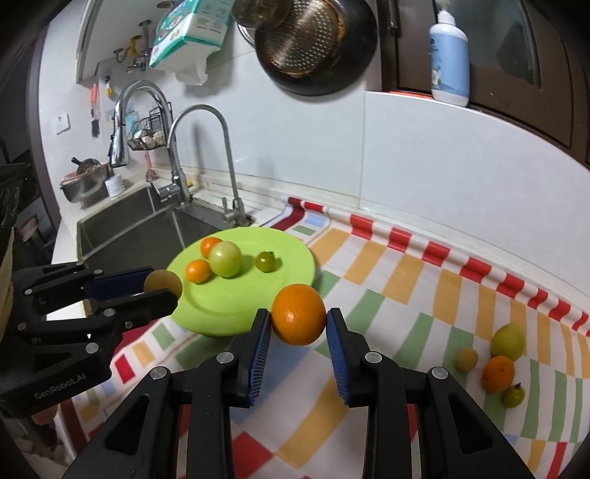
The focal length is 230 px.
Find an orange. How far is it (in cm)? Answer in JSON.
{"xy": [299, 314], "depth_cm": 11.1}
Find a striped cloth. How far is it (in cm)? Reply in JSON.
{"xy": [405, 294], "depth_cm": 27.6}
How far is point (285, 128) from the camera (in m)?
0.388
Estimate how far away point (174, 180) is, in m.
0.552
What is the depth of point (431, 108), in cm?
22.2
